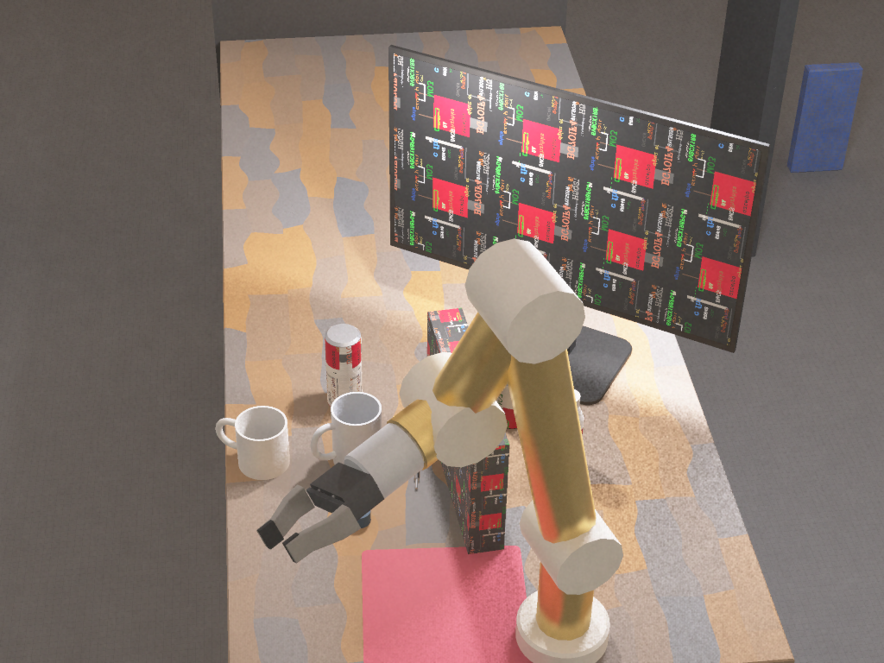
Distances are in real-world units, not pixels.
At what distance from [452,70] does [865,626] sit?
1.505 metres

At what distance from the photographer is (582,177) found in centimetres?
222.7

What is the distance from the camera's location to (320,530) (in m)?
1.655

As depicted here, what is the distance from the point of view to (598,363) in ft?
7.975

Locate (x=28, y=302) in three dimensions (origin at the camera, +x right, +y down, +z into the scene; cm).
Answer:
(-101.2, -7.1, 383.0)

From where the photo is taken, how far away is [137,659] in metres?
2.976

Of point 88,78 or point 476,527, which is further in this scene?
point 88,78

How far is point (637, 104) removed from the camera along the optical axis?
4604 mm

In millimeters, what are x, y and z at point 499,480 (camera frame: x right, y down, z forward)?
(75, 195, 2047)

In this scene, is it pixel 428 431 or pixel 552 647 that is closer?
pixel 428 431

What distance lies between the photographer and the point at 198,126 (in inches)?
176.29

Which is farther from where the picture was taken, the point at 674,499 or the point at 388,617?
the point at 674,499

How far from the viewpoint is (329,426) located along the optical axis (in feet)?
7.221

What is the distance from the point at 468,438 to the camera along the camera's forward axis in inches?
68.95

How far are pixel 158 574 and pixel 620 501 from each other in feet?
4.166

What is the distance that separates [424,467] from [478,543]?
388 millimetres

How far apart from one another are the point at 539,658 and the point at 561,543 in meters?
0.197
